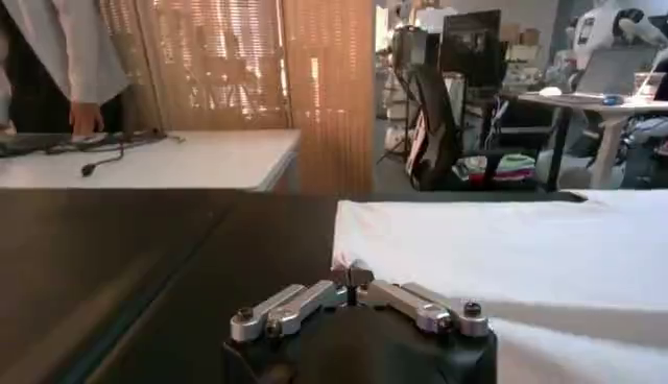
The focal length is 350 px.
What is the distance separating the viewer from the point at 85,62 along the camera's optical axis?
118.4 centimetres

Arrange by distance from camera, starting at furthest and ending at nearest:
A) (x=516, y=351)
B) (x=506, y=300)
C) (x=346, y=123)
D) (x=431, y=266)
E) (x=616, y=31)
(x=616, y=31) → (x=346, y=123) → (x=431, y=266) → (x=506, y=300) → (x=516, y=351)

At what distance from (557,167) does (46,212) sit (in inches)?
104.91

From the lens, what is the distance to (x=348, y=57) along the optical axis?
3.150 feet

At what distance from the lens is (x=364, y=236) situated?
426 millimetres

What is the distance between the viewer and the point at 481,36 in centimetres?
203.4

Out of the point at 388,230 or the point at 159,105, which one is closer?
the point at 388,230

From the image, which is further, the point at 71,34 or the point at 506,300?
the point at 71,34

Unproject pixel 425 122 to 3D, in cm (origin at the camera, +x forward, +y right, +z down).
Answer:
(171.3, 46.7, -34.8)

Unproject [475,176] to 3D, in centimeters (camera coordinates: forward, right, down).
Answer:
(155.8, 65.3, -7.1)

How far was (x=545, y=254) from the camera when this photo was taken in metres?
0.374

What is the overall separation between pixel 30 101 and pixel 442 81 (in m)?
1.609

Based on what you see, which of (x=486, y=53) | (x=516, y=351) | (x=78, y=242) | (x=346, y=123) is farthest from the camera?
(x=486, y=53)

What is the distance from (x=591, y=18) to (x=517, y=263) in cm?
307.3

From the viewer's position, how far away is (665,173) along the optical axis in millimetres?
2613

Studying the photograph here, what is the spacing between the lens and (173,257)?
39.1 centimetres

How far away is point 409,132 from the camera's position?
146.88 inches

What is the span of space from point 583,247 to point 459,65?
80.17 inches

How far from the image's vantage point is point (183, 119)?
1369 mm

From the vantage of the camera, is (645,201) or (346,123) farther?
(346,123)

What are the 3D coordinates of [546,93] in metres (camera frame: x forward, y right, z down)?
(1.936, 1.217, -0.561)

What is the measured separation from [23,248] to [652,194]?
34.22 inches

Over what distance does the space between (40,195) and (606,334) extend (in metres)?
0.805
